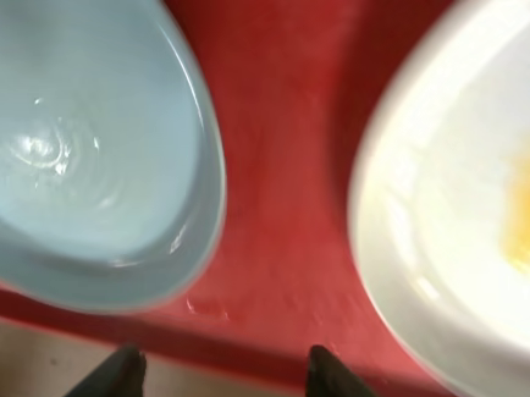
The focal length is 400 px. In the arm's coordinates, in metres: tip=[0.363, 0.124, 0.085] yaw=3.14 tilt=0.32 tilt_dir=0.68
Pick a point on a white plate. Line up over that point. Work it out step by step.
White plate: at (502, 91)
Where the gripper would land: (275, 179)
Gap right in the picture ≈ 0.066 m
Gap up in the picture ≈ 0.045 m
Picture right, in the arm's axes = (cos(yaw), sin(yaw)) = (cos(3.14), sin(3.14)) = (-1.000, 0.002)
Picture up, in the arm's axes = (-sin(yaw), cos(yaw)) = (-0.002, -1.000)
Move = gap right × picture right + gap up × picture up = 0.066 × (-1.000, 0.002) + 0.045 × (-0.002, -1.000) = (-0.066, -0.045) m
Target = tip + move = (0.363, 0.124) + (-0.066, -0.045) = (0.297, 0.079) m
Length of the move = √((-0.066)² + (-0.045)²) = 0.080 m
Lined up before moving (within 0.02 m)? 0.080 ≥ 0.02, so no
